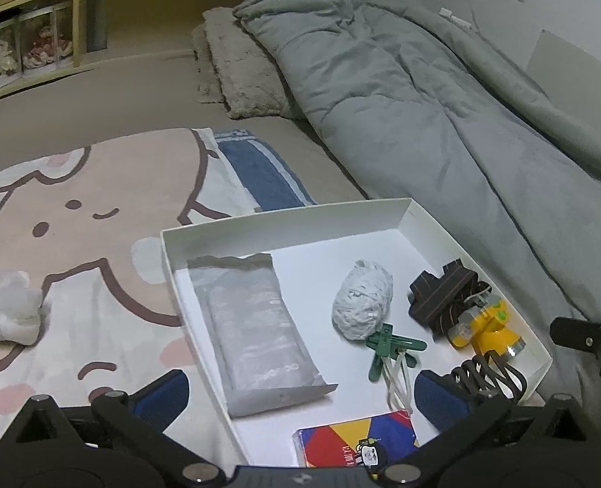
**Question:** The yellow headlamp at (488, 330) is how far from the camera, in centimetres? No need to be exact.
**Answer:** 30 centimetres.

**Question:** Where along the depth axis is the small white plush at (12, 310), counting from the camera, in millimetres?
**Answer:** 214 millimetres.

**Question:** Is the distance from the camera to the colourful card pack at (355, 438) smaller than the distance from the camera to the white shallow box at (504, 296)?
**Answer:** Yes.

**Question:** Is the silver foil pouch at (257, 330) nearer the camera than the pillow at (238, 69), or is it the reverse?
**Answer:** The silver foil pouch.

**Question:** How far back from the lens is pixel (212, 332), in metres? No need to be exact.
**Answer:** 0.26 metres.

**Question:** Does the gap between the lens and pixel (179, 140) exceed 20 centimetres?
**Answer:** Yes.

